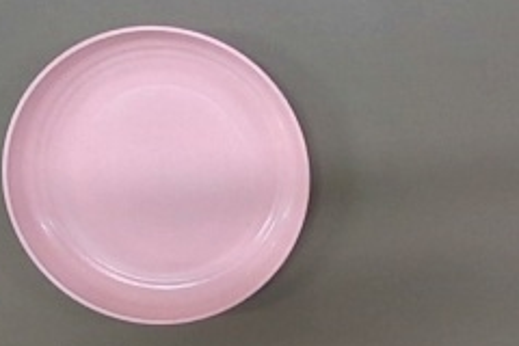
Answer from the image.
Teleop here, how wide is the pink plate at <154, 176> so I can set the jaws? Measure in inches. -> 7.8 inches
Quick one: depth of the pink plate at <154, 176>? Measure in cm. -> 56.0 centimeters
